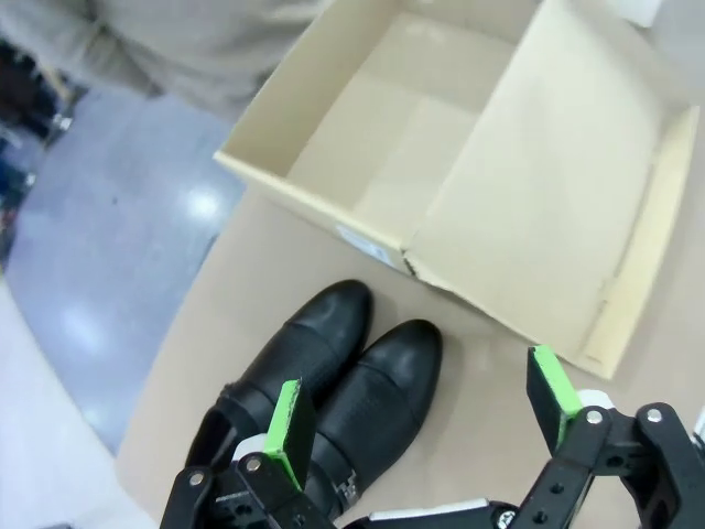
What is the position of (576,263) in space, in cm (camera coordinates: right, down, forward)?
(19.8, -1.8, 32.8)

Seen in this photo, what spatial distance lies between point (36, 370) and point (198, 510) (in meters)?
2.448

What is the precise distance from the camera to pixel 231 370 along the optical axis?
43.1cm

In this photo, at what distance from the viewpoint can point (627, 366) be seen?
0.320 metres

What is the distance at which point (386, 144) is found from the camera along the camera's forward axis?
1.448 ft

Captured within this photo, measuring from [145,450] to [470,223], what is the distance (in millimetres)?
477

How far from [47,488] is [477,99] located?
2.203 metres

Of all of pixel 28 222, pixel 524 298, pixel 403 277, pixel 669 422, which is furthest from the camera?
pixel 28 222

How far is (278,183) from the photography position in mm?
331

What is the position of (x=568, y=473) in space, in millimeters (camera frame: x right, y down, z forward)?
(45, 41, 71)

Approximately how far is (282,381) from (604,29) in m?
0.498

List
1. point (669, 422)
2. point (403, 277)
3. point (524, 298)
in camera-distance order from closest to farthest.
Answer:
1. point (669, 422)
2. point (524, 298)
3. point (403, 277)

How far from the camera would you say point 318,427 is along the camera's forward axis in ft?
1.089

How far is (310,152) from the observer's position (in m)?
0.467

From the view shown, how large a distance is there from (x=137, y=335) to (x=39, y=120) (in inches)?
72.03

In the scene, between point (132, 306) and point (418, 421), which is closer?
point (418, 421)

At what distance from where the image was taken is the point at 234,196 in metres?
1.548

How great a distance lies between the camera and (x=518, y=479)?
0.327m

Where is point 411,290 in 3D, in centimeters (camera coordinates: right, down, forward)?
(5.1, 0.7, 39.6)

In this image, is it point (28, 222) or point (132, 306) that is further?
point (28, 222)

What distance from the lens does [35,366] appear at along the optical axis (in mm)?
1703

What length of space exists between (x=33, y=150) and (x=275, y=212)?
10.375 feet
